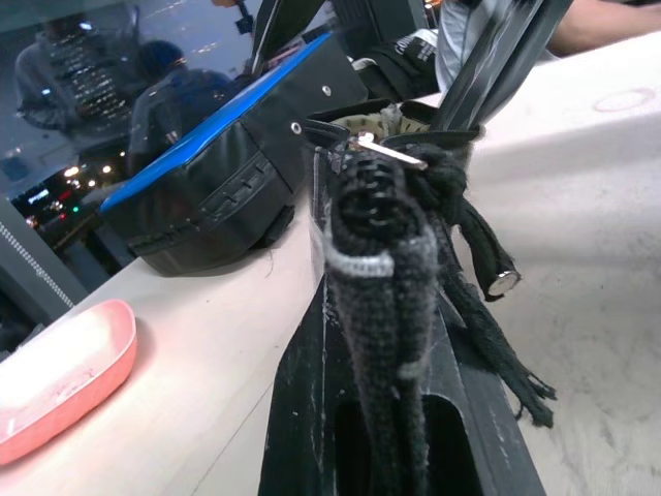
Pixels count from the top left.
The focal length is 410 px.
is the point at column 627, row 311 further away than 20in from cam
No
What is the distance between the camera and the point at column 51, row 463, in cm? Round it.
That's 28cm.
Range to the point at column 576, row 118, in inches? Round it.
Roughly 15in from the viewpoint.
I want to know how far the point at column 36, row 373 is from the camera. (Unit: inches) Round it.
It's 14in away.
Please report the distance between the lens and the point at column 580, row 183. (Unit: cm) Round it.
It's 29cm away.
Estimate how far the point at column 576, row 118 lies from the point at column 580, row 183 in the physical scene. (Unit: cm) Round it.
Approximately 12cm.
